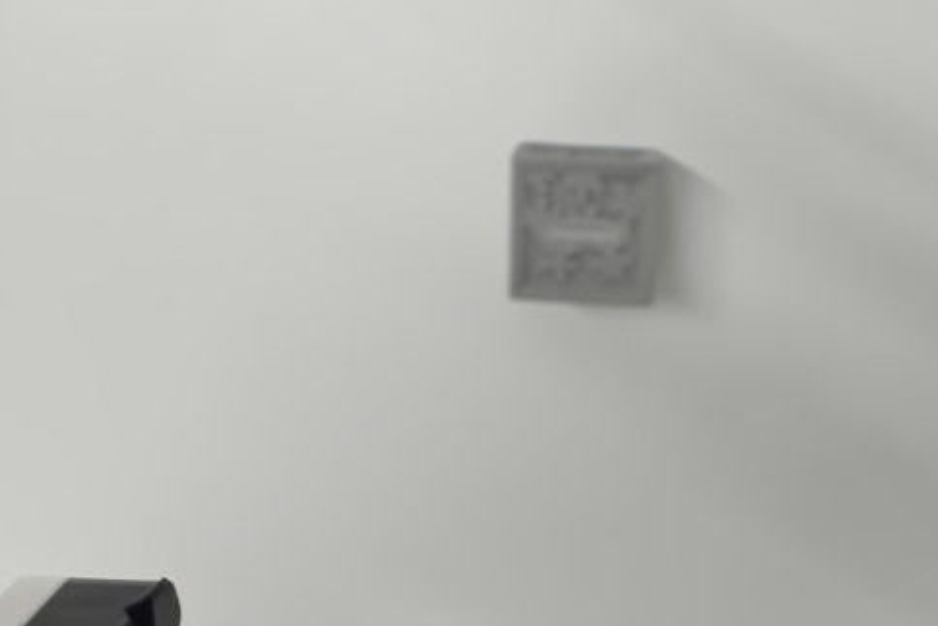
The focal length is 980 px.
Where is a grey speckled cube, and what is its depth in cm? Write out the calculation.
Pixel: (588, 206)
Opposite edges: (582, 300), (590, 147)
Size in the image = sqrt((590 - 582)^2 + (300 - 147)^2) = 153 px
True size: about 5.6 cm
Distance = focal length * true size / size in the image = 980 * 5.6 / 153 = 35.9 cm
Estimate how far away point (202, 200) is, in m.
0.402
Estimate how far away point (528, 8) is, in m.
0.382
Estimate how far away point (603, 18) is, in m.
0.383
